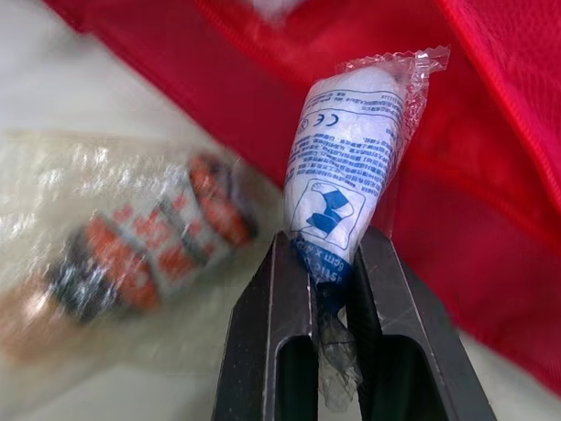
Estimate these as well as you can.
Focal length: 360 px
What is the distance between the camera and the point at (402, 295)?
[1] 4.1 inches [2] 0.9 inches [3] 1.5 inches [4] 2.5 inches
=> 4
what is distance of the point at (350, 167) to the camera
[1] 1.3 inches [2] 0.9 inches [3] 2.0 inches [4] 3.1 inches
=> 4
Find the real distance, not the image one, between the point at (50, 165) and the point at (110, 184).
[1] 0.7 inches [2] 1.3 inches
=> 1
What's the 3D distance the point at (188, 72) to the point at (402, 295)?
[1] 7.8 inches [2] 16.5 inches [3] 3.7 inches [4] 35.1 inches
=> 3
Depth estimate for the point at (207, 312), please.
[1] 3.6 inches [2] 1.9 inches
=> 1
